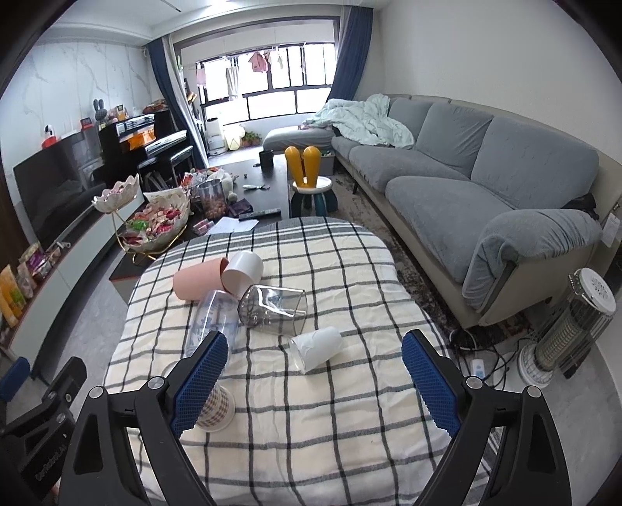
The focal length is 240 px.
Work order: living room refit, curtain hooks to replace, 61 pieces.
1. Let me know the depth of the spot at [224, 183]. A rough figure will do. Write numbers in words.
Nine hundred seventy millimetres
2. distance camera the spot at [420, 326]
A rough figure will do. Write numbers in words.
Three hundred forty-four millimetres
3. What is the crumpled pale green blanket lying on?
The grey sofa
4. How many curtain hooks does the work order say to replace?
61 pieces
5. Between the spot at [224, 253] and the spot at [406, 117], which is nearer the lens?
The spot at [224, 253]
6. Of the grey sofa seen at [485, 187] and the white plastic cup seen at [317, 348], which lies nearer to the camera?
The white plastic cup
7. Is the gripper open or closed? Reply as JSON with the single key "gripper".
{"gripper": "open"}
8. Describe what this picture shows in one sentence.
A gripper with blue pads reaches toward several cups on a round table with a checked cloth, in a living room with a grey sofa, a television and a large window.
